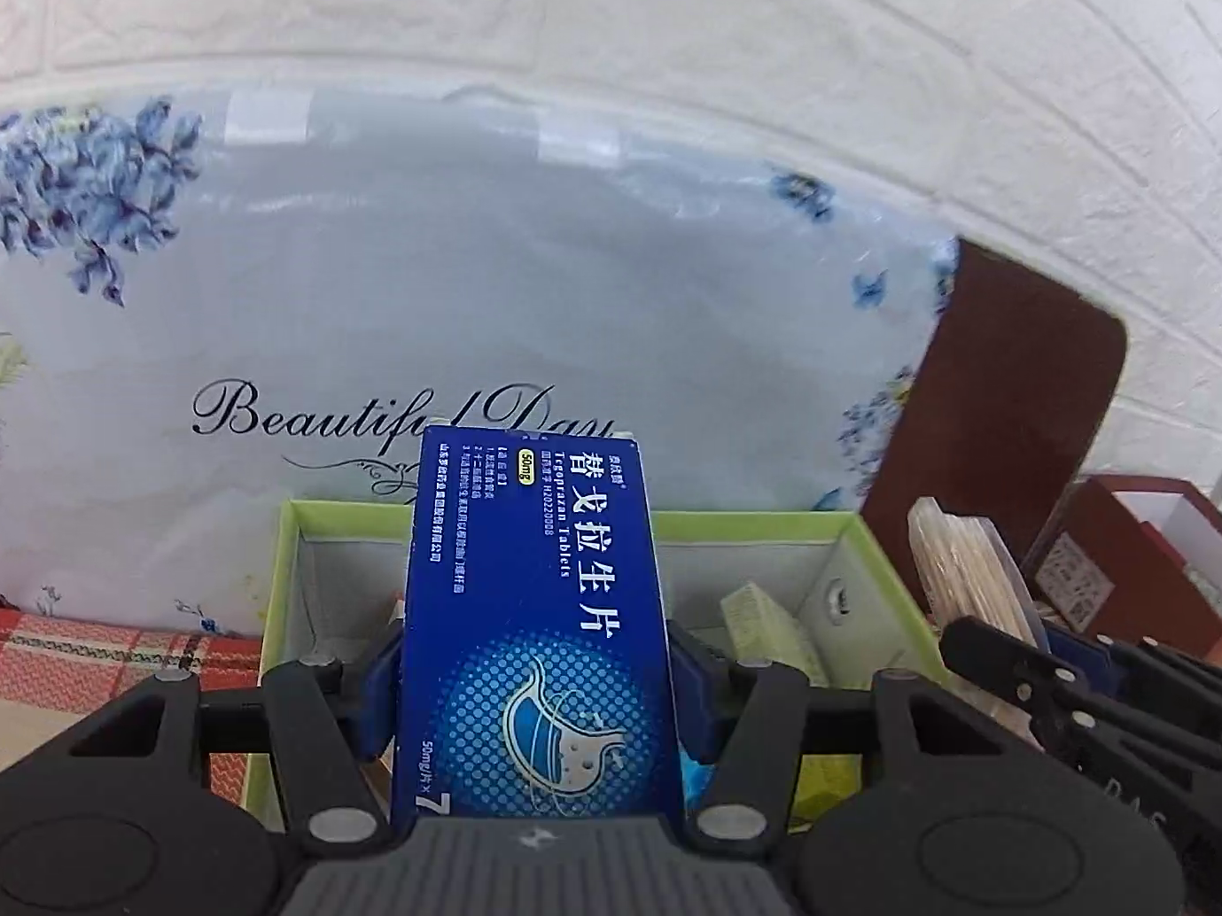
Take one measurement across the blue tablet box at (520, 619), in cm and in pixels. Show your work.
Physical size ≈ 5.0 cm
Endpoints: (405, 622), (664, 617)
Apparent size = √((664 - 405)² + (622 - 617)²) = 259 px
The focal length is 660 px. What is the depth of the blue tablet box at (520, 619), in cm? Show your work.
Distance = focal length · physical size / apparent size = 660 · 5.0 / 259 = 12.7 cm
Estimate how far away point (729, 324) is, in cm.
25.6
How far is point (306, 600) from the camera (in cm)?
27.7
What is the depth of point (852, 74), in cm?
21.9
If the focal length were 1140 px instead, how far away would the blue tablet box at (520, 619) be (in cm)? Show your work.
Distance = focal length · physical size / apparent size = 1140 · 5.0 / 259 = 22.0 cm
